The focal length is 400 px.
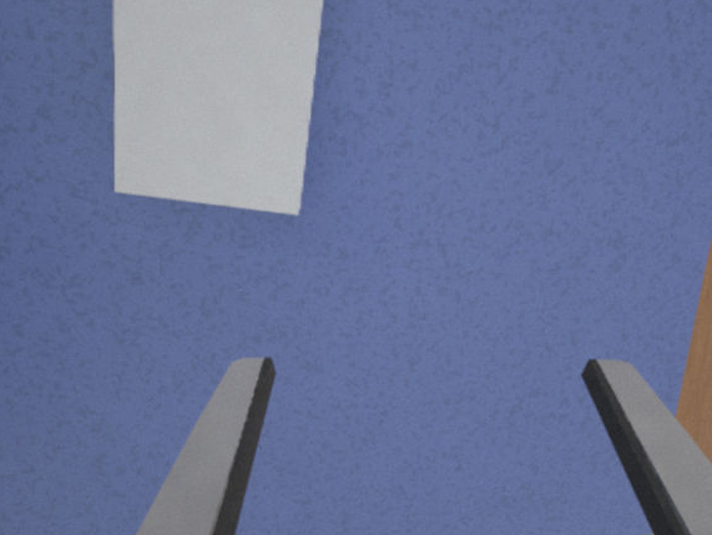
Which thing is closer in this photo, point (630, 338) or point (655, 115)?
point (655, 115)

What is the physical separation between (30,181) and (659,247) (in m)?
0.358

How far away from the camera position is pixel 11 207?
20.5 cm

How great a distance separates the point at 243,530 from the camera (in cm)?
29.0

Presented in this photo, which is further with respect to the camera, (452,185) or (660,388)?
(660,388)

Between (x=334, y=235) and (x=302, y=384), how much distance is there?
99 mm

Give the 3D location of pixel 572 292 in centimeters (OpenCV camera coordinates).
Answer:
(14.0, 1.5, 24.9)

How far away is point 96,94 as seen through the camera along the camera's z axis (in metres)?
0.190

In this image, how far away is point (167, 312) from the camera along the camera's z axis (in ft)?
0.757

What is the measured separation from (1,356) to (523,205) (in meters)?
0.305

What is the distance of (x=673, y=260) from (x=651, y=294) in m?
0.026

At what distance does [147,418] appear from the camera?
0.831 feet

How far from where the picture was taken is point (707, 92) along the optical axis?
0.212 metres

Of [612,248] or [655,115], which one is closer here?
[655,115]

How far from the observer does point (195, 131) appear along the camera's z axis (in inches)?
6.96

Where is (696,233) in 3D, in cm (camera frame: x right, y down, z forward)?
(21.9, -2.2, 24.2)

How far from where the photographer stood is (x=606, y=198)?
0.229 metres
